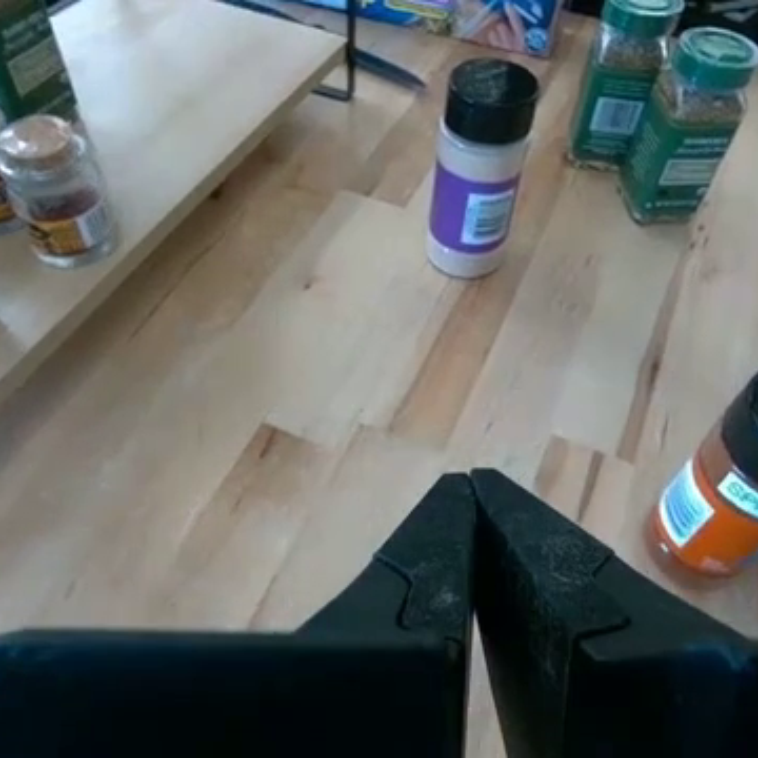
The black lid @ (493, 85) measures forty-one millimetres across.
